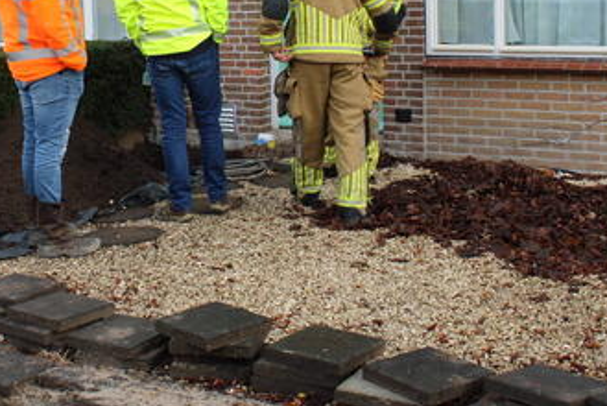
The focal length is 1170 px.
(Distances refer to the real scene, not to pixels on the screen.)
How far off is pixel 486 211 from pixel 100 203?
2743mm

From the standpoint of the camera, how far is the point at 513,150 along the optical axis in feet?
28.9

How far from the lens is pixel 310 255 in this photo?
21.4ft

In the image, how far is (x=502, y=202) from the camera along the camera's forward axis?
7375 millimetres

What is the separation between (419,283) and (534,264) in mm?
641

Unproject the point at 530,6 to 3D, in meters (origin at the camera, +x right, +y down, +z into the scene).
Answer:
(1.69, -1.47, 8.78)

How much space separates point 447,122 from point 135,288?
378cm

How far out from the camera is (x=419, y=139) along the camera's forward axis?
917 cm

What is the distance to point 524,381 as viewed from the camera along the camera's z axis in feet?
13.3

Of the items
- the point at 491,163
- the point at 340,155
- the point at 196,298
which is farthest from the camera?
the point at 491,163

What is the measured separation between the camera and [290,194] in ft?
26.9

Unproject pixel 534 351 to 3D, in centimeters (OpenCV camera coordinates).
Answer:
(93, 60, 490)

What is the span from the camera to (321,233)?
23.1 ft

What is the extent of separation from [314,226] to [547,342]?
2.48 metres

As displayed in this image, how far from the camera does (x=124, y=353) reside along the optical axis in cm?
478

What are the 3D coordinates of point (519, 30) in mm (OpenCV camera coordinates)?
(1620, -1300, 8848)

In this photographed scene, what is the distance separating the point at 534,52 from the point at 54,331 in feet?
16.1

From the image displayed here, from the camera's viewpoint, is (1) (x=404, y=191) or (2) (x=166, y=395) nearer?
(2) (x=166, y=395)

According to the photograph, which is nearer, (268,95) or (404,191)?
(404,191)

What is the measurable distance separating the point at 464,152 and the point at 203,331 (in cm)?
477

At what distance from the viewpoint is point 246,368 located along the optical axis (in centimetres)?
463

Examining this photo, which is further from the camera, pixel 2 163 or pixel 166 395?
pixel 2 163

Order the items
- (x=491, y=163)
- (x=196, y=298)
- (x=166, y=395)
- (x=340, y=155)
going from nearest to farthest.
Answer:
(x=166, y=395)
(x=196, y=298)
(x=340, y=155)
(x=491, y=163)
